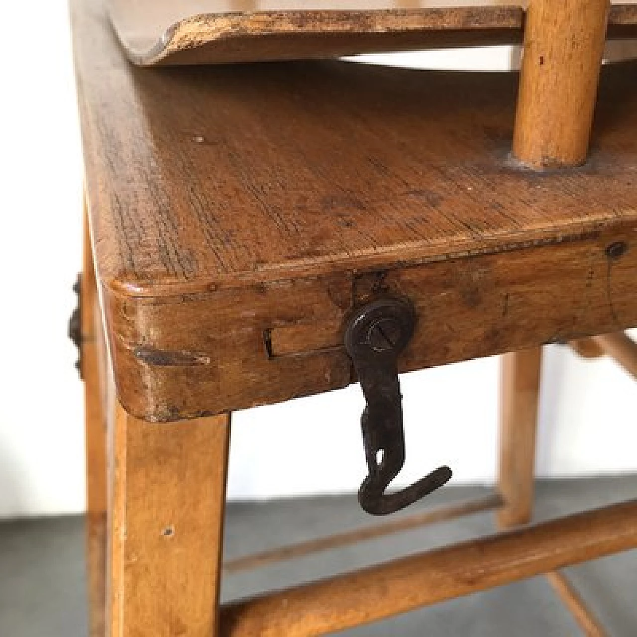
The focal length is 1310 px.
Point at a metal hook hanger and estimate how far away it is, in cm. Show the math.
Position in the image: (384, 404)
Endpoints: (377, 298), (394, 511)
Apparent span = sqrt((394 - 377)^2 + (511 - 298)^2) = 214 px
Real span ≈ 6.7 cm
Distance = focal length * real span / apparent span = 1310 * 6.7 / 214 = 41.0 cm
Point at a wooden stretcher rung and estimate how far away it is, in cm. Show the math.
Position in the image: (365, 533)
Endpoints: (223, 569), (500, 498)
Apparent span = sqrt((500 - 223)^2 + (569 - 498)^2) = 286 px
Real span ≈ 16.6 cm
Distance = focal length * real span / apparent span = 1310 * 16.6 / 286 = 76.0 cm
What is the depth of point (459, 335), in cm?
42.1
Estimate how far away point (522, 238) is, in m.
0.411
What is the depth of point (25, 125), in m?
0.752
